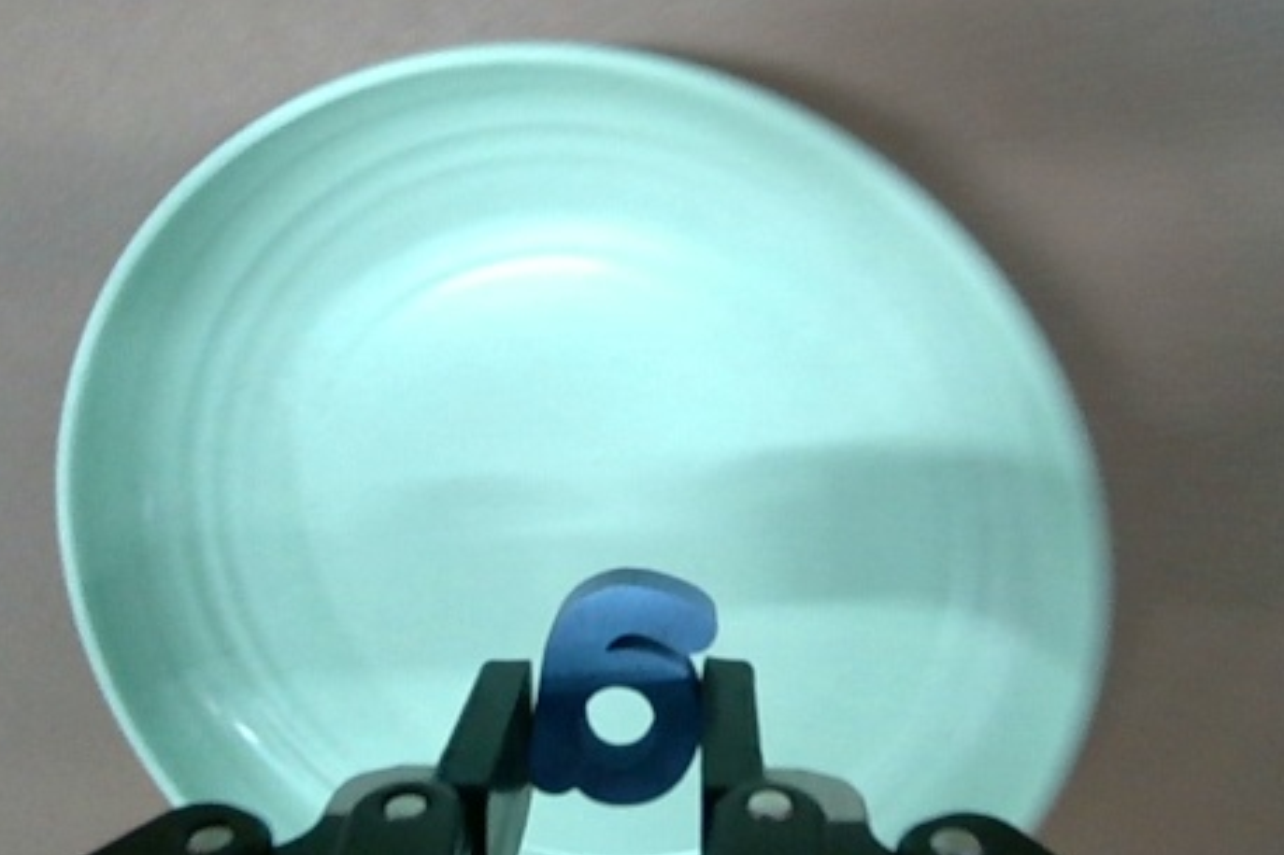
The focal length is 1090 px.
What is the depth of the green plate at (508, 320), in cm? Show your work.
Physical size: about 18.9 cm
Opposite edges: (63, 439), (1086, 444)
Size in pixels = sqrt((1086 - 63)^2 + (444 - 439)^2) = 1023 px
Depth = focal length * physical size / size in pixels = 1090 * 18.9 / 1023 = 20.1 cm
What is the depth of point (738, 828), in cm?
11.4
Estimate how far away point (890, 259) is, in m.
0.19
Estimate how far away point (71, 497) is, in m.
0.21
